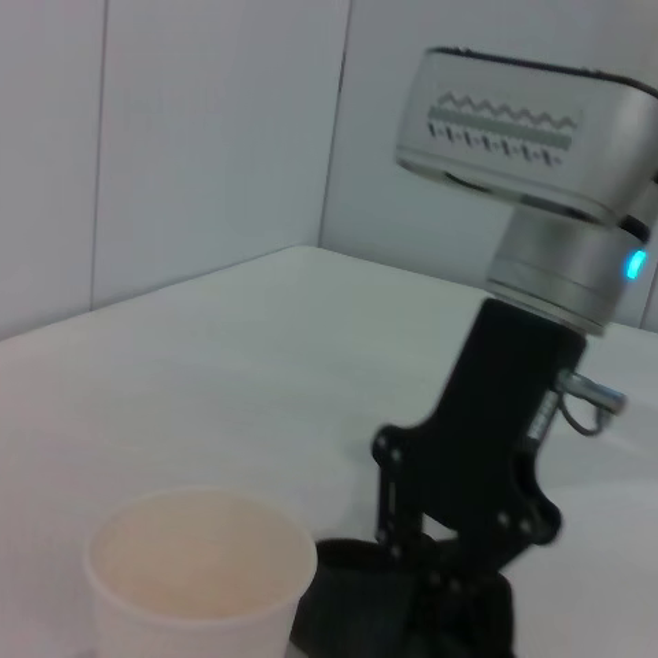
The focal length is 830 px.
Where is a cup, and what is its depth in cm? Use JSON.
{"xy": [198, 576], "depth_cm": 29.3}
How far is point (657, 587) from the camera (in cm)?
43.7
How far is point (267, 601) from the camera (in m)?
0.285
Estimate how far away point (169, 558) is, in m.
0.288
